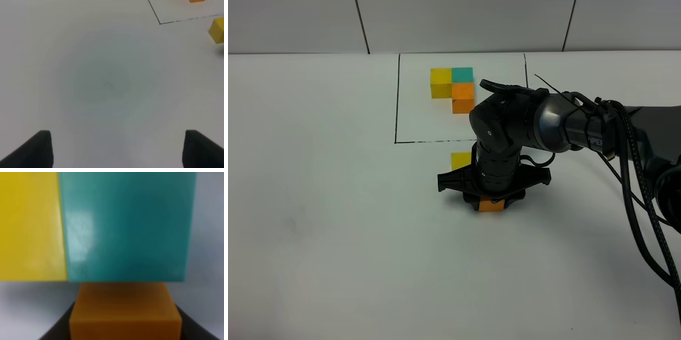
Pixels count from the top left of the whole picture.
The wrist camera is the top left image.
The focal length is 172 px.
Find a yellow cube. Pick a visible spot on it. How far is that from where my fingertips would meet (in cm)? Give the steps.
Where the fingertips would meet: pixel (119, 134), depth ~ 11.7 cm
Yellow cube: pixel (217, 31), depth ~ 43.7 cm
Forward = object depth - fingertip depth = 43.7 - 11.7 = 32.0 cm
Right of the fingertips ~ 26.1 cm
Down from the fingertips ~ -15.2 cm
Total distance = sqrt(forward**2 + right**2 + down**2) = sqrt(32.0**2 + 26.1**2 + (-15.2)**2) = 44.0 cm
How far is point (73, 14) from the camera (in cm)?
53.5
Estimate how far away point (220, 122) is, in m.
0.33
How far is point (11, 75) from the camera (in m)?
0.41
